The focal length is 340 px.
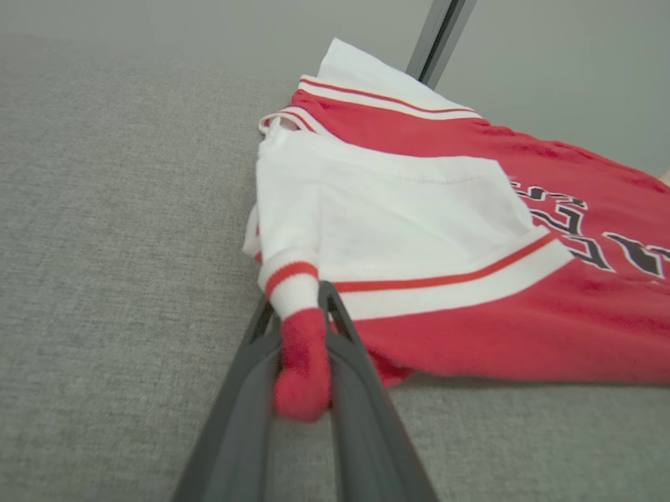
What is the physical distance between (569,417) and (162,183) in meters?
0.202

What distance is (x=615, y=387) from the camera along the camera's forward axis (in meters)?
0.149

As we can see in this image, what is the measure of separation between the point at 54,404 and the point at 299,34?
664 millimetres

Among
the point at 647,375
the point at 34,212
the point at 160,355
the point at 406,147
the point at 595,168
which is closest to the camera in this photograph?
the point at 160,355

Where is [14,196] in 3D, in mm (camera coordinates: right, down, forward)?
(-137, -24, 133)

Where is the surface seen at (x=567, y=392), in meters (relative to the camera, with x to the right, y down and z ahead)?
(0.095, 0.058, 0.140)

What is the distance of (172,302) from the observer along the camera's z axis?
4.68 inches

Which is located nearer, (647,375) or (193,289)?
(193,289)

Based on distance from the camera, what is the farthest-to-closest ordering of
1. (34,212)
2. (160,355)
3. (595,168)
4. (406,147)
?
(595,168) → (406,147) → (34,212) → (160,355)

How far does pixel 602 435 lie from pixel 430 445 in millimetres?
74

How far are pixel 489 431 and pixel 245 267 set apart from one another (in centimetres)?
10.9

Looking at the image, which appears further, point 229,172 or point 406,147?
point 406,147

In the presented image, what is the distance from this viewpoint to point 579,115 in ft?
2.385

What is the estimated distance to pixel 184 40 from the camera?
23.29 inches

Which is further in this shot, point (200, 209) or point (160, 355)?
point (200, 209)

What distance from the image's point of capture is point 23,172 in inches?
5.69

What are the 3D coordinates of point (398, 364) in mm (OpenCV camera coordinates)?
(22, 40, 119)

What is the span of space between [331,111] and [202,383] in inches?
8.58

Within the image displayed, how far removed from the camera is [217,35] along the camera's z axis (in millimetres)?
591

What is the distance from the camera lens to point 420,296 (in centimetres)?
14.3

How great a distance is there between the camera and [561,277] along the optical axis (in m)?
0.172

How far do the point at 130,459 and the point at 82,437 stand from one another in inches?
0.59

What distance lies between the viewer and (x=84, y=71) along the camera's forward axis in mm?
235
